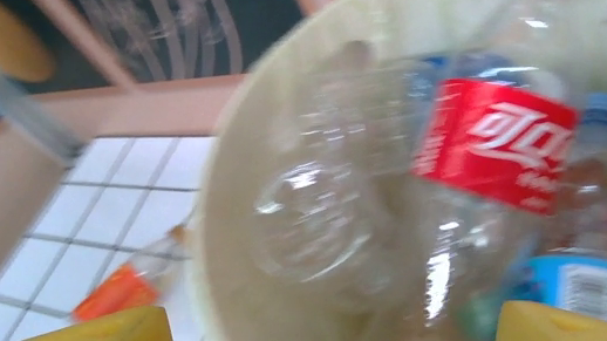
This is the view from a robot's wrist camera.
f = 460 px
(1) Looking at this photo, which side of the red-labelled bottle at (493, 145) holds the blue-labelled bottle at (587, 285), left or right?
Solution: right
(2) Imagine wiping the image blank with a sideways stroke beginning at the left border. Does the blue-labelled bottle at (587, 285) vanish ahead of the centre point?
Solution: no
